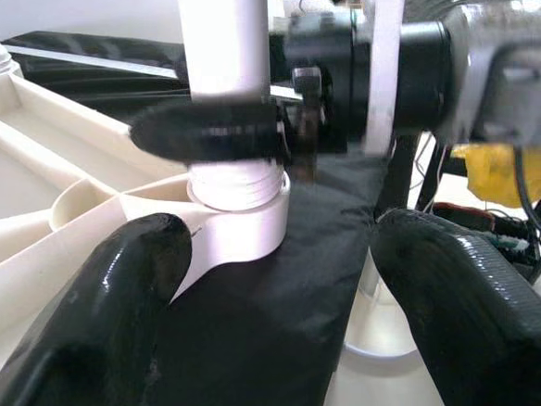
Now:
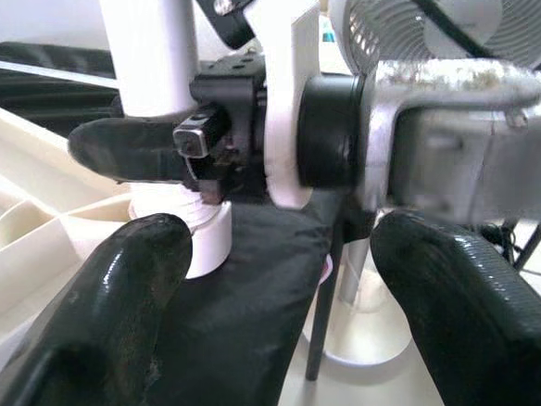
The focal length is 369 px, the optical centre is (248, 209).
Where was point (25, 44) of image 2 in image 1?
[55, 33]
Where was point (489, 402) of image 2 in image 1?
on the gripper
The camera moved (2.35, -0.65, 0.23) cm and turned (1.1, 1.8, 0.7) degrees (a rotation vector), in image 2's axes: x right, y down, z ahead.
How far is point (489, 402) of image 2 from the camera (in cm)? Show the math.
Match in image 1: it moves with the camera, so can't triangulate
Estimated depth ≈ 5.9 cm
